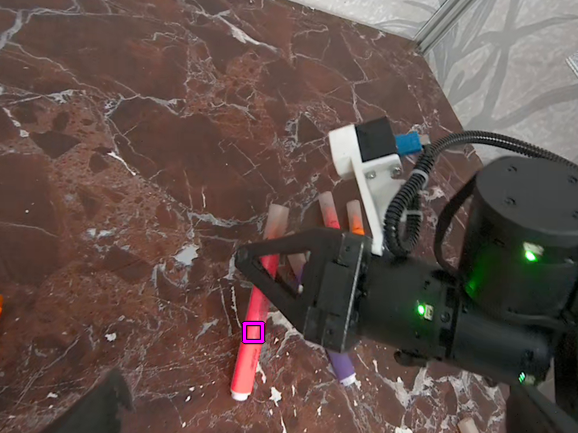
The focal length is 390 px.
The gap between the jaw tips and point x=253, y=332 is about 22.1 cm.
